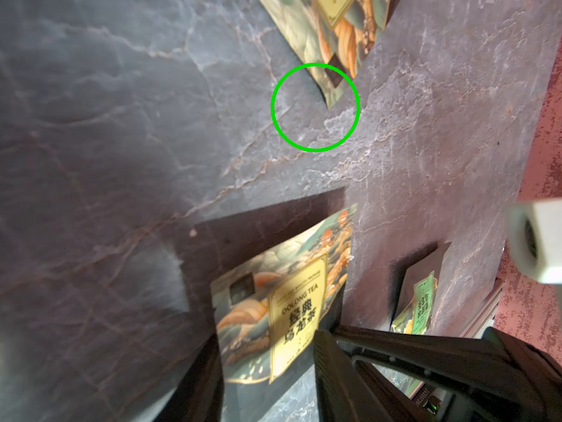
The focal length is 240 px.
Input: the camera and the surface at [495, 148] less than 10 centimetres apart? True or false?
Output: false
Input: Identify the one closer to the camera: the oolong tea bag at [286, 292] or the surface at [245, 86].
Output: surface at [245, 86]
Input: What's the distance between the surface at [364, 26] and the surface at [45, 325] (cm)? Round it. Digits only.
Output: 14
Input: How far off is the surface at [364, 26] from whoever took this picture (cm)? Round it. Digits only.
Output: 10
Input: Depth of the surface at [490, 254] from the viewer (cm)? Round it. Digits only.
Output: 35
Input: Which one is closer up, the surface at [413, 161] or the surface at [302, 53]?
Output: surface at [302, 53]
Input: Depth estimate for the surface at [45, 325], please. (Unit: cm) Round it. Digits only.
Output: 6
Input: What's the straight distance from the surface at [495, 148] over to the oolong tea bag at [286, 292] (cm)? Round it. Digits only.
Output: 28
